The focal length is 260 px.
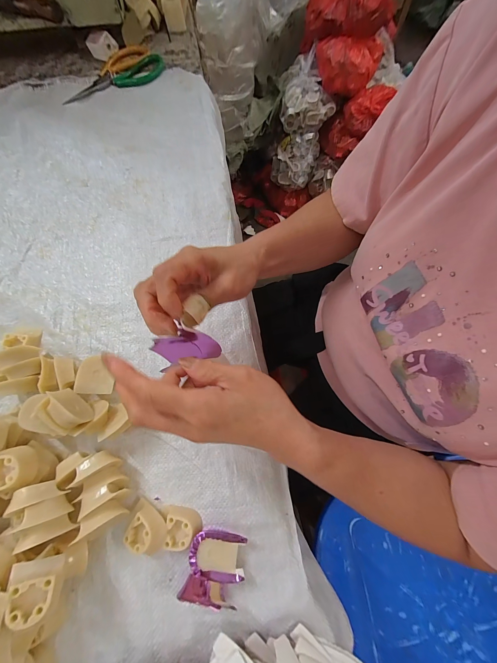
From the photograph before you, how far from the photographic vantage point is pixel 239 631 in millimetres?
254

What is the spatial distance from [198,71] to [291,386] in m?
0.635

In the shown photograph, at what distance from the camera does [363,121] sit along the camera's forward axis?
3.173 feet

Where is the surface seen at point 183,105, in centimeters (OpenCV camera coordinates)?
(-11.7, -40.4, 47.1)

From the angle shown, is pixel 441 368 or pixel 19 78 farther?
pixel 19 78

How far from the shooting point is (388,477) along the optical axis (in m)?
0.209

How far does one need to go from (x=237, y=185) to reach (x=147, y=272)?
1.033 m

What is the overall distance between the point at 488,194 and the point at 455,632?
70.0 cm

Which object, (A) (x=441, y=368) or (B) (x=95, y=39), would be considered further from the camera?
(B) (x=95, y=39)

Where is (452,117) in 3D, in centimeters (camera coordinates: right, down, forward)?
(14.3, -15.0, 18.4)

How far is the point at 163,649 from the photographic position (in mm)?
252

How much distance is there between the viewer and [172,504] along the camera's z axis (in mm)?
291

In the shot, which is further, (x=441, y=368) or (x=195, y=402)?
(x=441, y=368)

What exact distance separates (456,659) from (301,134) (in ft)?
4.910

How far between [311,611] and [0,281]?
1.779ft

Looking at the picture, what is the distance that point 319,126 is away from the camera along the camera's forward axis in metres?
1.048

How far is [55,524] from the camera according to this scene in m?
0.243

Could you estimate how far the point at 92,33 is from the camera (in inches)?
18.94

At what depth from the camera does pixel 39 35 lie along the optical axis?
47.7 cm

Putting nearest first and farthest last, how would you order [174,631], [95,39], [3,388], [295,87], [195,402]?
[195,402] → [174,631] → [3,388] → [95,39] → [295,87]

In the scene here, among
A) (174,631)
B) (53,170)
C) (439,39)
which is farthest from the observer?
(53,170)

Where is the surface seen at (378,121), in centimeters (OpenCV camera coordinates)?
(12.9, -20.7, 25.9)

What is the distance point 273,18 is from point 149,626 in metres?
1.556
